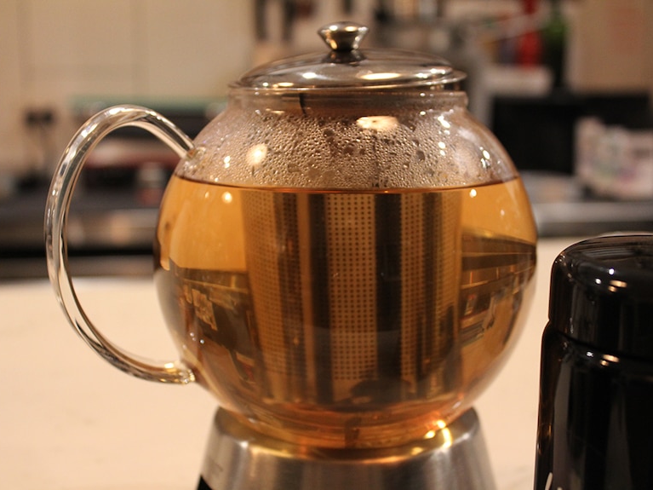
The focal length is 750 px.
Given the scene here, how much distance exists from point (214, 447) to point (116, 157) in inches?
72.4

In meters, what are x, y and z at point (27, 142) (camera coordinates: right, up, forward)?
(-0.97, 0.33, 2.43)

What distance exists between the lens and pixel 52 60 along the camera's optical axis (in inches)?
94.2

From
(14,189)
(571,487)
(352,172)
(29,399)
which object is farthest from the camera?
(14,189)

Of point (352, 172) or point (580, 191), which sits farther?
point (580, 191)

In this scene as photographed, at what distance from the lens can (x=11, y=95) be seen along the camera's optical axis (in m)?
2.39

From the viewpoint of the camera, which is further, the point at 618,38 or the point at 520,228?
the point at 618,38

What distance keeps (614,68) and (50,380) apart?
2489 mm

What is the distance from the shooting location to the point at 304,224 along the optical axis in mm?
374

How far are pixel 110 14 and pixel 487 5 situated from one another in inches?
49.6

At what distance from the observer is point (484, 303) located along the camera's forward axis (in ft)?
1.32

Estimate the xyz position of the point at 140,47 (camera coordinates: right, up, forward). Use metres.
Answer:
(-0.60, 0.64, 2.42)

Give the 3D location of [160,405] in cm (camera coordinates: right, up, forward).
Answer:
(-14, -13, 62)

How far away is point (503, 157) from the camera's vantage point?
455 mm

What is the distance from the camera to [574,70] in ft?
8.77

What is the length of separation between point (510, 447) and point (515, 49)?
223cm

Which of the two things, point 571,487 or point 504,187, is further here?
point 504,187

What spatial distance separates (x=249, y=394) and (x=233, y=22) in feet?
7.21

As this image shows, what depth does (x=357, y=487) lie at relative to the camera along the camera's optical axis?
1.31 feet

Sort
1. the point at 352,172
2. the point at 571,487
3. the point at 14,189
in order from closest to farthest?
the point at 571,487
the point at 352,172
the point at 14,189

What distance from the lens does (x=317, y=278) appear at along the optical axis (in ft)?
1.22

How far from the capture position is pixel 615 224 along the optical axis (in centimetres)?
185

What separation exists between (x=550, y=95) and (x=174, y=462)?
2.22 m
